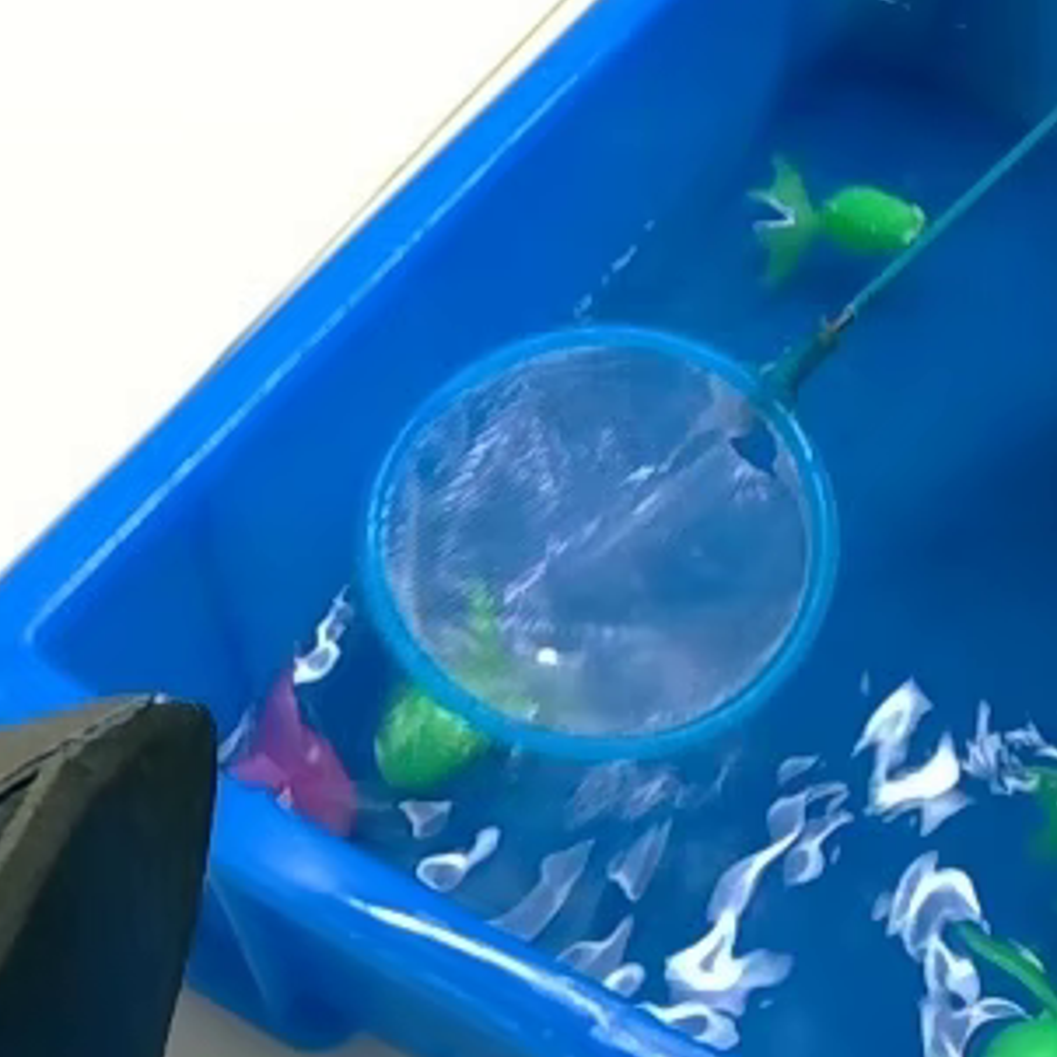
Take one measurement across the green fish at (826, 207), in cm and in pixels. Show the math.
Real size ≈ 3.0 cm
Edge pixels: (757, 225), (886, 193)
Size in the image = √((886 - 757)² + (225 - 193)²) = 133 px
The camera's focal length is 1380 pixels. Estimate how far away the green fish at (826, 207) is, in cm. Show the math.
Depth = focal length · real size / size in the image = 1380 · 3.0 / 133 = 31.1 cm
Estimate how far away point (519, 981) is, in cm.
15.2
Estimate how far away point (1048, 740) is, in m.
0.245
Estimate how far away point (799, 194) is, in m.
0.320
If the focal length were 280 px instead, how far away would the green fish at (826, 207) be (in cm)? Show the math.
Depth = focal length · real size / size in the image = 280 · 3.0 / 133 = 6.3 cm
